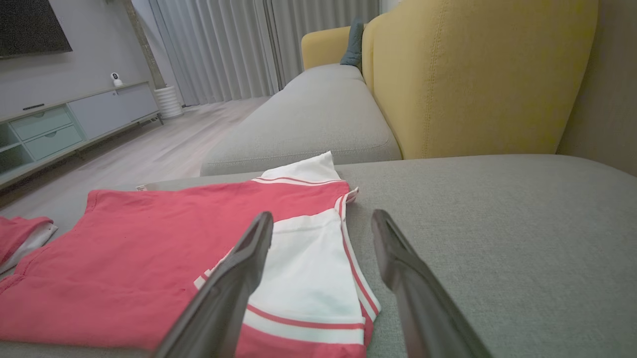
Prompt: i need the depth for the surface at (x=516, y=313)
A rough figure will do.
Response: About 18 cm.

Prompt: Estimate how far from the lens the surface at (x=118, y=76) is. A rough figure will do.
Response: About 260 cm.

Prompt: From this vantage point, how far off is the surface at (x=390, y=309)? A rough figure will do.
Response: About 19 cm.

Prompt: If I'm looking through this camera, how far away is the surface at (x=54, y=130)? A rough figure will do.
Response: About 177 cm.

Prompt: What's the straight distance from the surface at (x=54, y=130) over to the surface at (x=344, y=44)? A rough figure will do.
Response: About 256 cm.

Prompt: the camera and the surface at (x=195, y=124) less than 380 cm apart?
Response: Yes.

